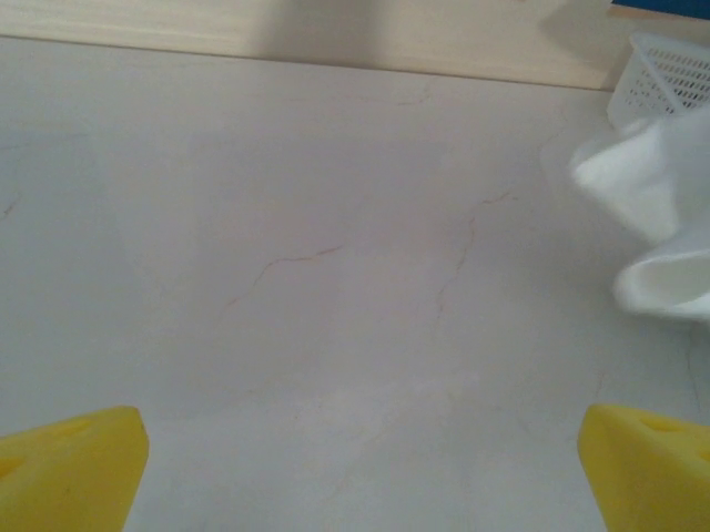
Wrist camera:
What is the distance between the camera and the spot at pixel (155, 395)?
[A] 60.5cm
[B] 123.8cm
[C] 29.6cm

[C]

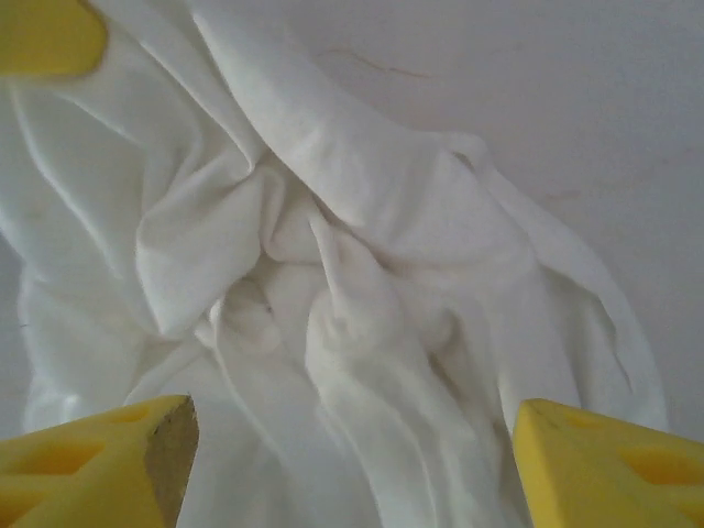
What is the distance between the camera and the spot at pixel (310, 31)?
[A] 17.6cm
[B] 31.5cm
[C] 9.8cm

[B]

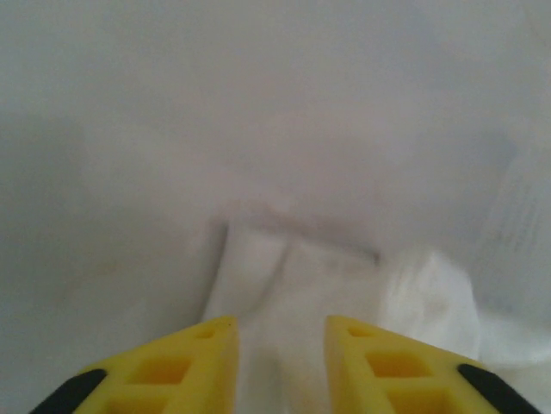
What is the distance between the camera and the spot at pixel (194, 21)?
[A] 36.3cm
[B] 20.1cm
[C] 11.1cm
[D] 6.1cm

[C]

